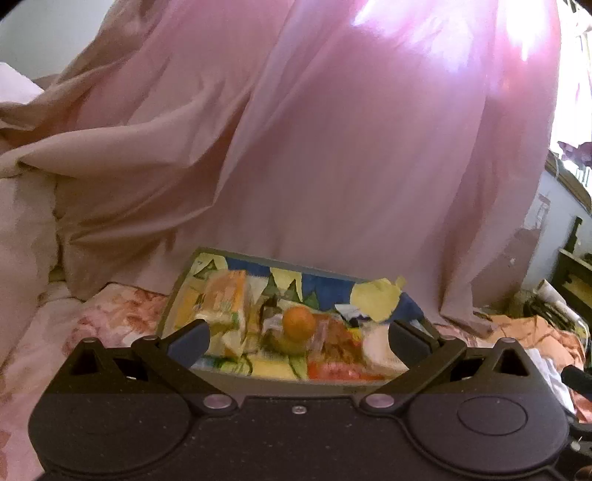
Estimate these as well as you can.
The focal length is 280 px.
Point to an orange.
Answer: (298, 322)
